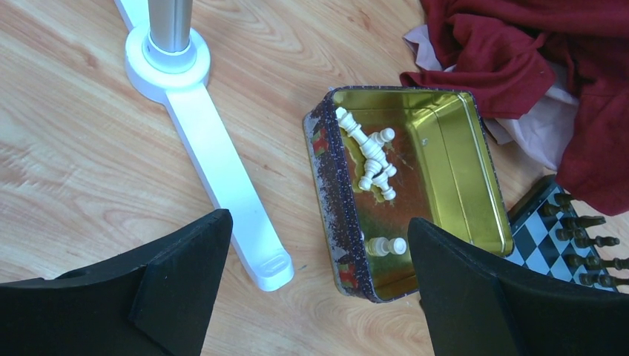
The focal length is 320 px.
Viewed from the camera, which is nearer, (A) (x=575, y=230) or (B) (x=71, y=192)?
(B) (x=71, y=192)

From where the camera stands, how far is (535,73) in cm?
33.7

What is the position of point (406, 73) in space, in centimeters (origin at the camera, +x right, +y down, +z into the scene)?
(9.5, -12.0, 35.4)

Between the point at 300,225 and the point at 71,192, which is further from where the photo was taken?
the point at 300,225

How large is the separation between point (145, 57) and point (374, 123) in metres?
0.207

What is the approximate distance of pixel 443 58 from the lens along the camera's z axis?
0.375 meters

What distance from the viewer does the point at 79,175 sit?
0.214 meters

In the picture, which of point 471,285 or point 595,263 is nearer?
point 471,285

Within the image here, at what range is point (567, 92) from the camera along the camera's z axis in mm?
352

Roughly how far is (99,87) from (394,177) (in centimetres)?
26.0

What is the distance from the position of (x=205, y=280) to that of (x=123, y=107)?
18.0 centimetres

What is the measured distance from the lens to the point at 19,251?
0.633ft

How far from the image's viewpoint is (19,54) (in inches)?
8.43

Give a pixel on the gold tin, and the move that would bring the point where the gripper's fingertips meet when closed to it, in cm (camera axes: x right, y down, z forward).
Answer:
(452, 170), offset (14.7, -3.0, 20.2)

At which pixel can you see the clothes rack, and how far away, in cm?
(214, 170), 23.3 cm

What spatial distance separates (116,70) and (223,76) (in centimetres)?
7.9

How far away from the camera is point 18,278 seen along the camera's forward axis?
19.0 centimetres

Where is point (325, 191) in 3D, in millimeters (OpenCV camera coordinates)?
(5, 9, 269)

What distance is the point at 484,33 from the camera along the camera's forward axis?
32.8 centimetres
